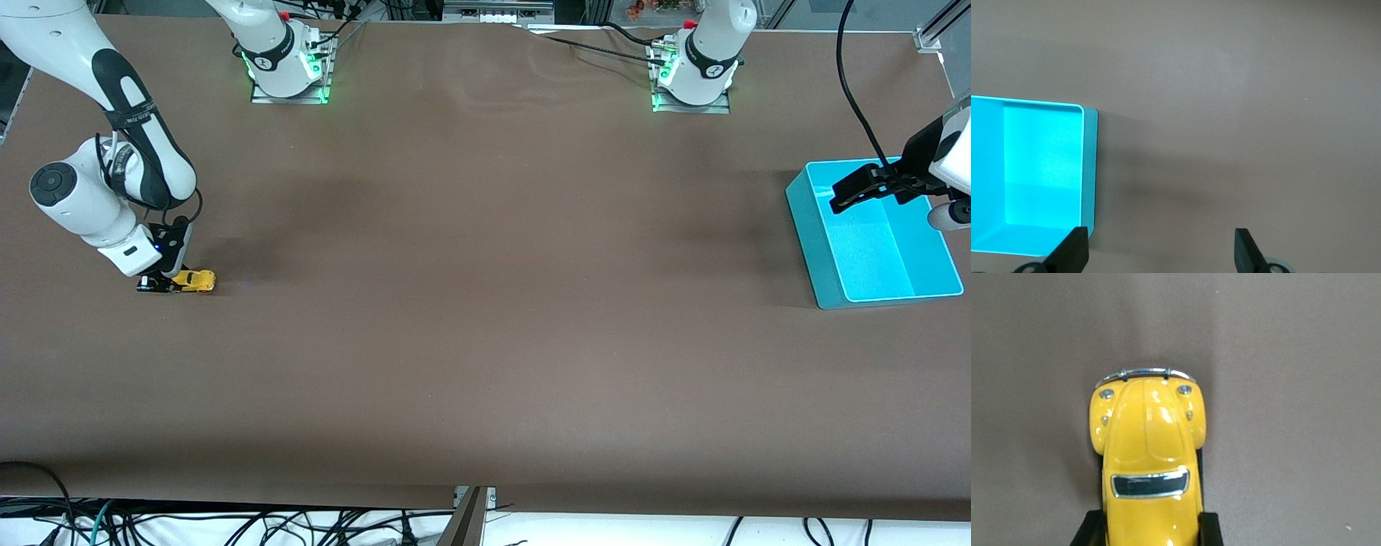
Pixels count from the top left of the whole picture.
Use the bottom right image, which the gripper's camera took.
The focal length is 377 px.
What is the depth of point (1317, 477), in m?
0.18
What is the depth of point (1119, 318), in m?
0.16
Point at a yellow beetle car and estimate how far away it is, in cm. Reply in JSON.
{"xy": [1151, 489], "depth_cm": 13.4}
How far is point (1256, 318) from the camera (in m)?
0.16
